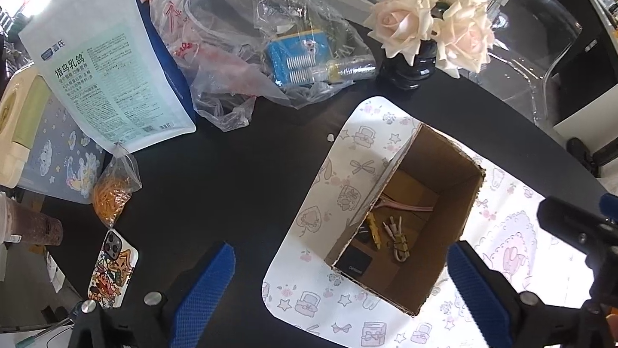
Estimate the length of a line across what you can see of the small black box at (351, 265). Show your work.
Actual size ≈ 3.9 cm
Opposite edges: (346, 274), (362, 250)
Apparent size = √((362 − 346)² + (274 − 250)²) = 29 px
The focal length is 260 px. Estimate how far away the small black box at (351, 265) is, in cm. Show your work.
Distance from the camera = focal length × actual size ÷ apparent size = 260 × 3.9 ÷ 29 = 35.0 cm
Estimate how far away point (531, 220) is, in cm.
43.5
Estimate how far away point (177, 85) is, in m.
0.319
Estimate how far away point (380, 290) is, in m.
0.354
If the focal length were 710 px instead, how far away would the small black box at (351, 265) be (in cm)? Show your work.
Distance from the camera = focal length × actual size ÷ apparent size = 710 × 3.9 ÷ 29 = 95.5 cm
